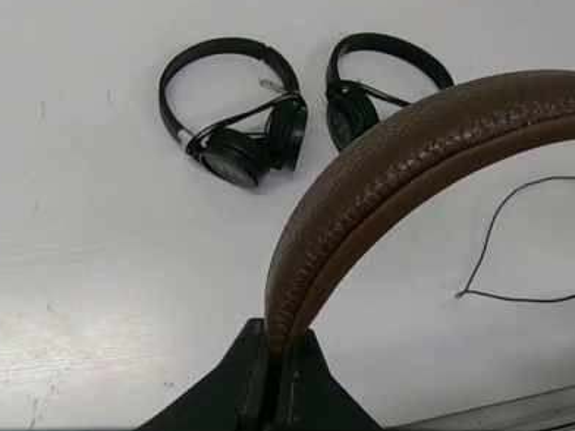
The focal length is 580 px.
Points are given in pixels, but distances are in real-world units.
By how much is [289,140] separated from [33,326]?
296 millimetres

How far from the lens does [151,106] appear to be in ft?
2.017

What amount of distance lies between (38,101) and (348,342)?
394mm

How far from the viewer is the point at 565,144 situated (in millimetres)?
725

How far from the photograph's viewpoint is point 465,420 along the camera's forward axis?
23.31 inches

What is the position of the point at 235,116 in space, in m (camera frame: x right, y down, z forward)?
(-0.051, -0.097, 0.584)

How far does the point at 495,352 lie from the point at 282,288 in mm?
573

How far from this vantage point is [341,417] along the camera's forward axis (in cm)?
8.2

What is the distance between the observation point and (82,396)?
0.517 metres

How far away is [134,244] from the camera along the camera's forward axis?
22.39 inches

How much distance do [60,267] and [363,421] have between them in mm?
516

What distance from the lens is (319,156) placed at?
2.106 ft

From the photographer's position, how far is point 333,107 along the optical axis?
619 mm

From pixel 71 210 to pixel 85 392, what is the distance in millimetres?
174

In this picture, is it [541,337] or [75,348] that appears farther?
[541,337]

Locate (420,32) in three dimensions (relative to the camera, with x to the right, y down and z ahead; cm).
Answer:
(16.3, -22.2, 72.2)

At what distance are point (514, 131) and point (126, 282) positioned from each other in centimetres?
49.9

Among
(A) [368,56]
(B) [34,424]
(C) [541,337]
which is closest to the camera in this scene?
(B) [34,424]

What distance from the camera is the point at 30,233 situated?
1.802 feet

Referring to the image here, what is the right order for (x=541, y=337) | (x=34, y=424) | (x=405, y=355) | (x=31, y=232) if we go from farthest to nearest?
(x=541, y=337), (x=405, y=355), (x=31, y=232), (x=34, y=424)

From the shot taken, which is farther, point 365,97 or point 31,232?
point 365,97

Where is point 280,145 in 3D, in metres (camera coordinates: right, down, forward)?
(-0.006, -0.067, 0.572)
